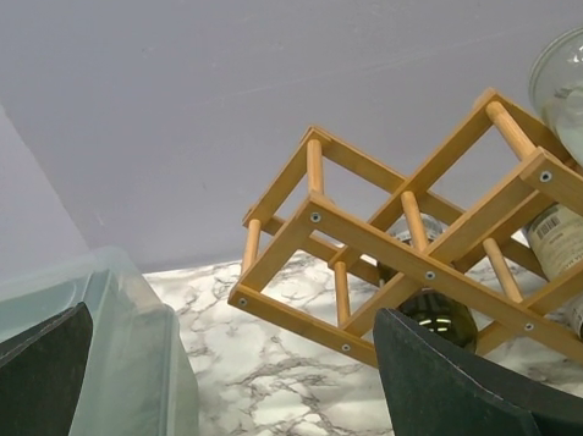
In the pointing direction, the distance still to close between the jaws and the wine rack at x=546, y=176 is 15.6 centimeters.
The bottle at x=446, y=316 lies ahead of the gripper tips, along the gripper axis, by 13.8 centimeters.
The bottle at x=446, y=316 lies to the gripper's right.
